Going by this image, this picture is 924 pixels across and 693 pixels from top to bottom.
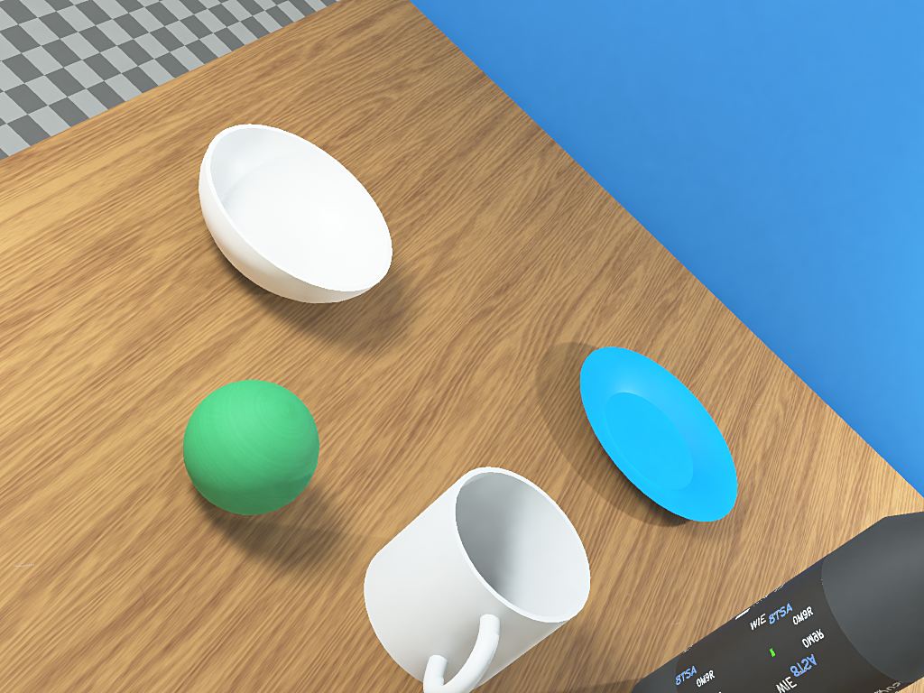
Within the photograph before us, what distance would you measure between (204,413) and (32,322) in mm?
105

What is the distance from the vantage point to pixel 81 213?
28.73 inches

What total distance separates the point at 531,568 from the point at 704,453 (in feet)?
0.95

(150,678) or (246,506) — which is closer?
(150,678)

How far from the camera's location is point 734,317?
115.5 centimetres

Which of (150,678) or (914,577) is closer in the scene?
(150,678)

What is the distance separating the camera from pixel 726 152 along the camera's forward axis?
1127 mm

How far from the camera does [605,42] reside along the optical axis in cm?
112.4

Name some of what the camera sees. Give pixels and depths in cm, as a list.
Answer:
- ball [251, 447]: 62.0 cm
- plate [658, 434]: 95.1 cm

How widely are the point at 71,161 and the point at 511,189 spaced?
0.40 m

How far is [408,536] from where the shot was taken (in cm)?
67.3

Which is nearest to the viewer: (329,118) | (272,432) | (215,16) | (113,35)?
(272,432)

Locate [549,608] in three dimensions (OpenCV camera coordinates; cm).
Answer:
(4.6, 13.8, 69.4)

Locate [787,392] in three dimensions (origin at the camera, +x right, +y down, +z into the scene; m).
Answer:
(0.278, 0.040, 1.129)

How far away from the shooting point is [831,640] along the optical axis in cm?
66.1

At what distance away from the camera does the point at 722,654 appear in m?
0.71

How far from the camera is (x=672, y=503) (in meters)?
0.89

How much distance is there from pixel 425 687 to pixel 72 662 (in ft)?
0.56
